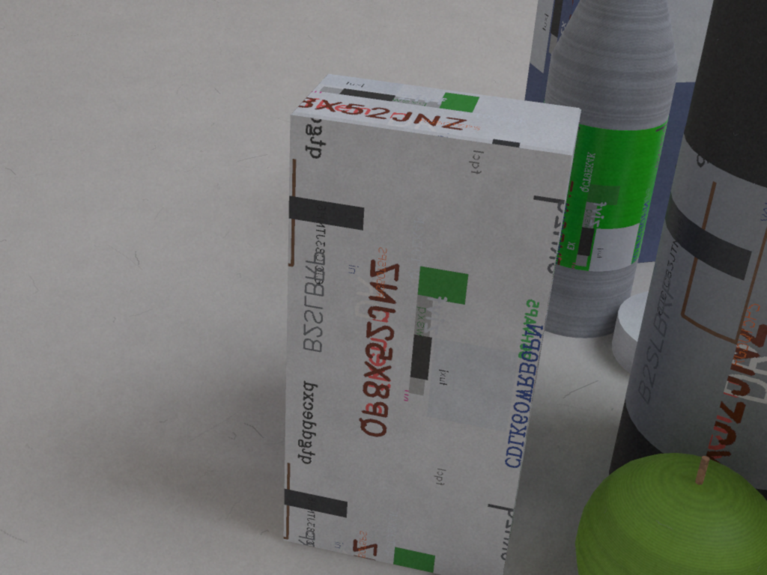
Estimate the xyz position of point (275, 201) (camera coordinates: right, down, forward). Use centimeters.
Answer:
(-6.9, -5.5, 64.9)

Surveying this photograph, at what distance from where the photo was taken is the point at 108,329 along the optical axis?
20.12 inches

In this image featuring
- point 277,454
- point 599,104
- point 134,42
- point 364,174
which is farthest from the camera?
point 134,42

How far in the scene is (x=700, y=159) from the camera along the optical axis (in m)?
0.343

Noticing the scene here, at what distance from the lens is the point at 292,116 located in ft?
0.999

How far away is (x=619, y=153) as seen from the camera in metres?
0.479

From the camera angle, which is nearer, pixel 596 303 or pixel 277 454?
pixel 277 454

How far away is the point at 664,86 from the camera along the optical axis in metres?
0.470

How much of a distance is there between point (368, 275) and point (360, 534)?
4.33 inches

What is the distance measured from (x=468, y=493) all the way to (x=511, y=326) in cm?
7.1

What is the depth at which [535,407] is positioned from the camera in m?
0.476

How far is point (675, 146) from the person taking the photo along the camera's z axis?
1.873 ft

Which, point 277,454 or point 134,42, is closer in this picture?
point 277,454

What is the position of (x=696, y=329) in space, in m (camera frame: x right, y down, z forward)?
(0.110, 0.015, 0.359)

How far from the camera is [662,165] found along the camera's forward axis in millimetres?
575

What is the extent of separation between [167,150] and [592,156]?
34.0cm

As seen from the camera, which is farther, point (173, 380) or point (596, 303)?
point (596, 303)

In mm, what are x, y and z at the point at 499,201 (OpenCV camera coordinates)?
(34, -25, 302)

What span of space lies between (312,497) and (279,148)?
1.289 ft

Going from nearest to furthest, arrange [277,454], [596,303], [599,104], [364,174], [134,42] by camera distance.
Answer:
[364,174] < [277,454] < [599,104] < [596,303] < [134,42]

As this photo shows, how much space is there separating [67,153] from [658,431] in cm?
46.6

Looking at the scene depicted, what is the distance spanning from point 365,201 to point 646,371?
5.67 inches

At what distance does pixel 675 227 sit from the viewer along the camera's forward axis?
36.3 centimetres
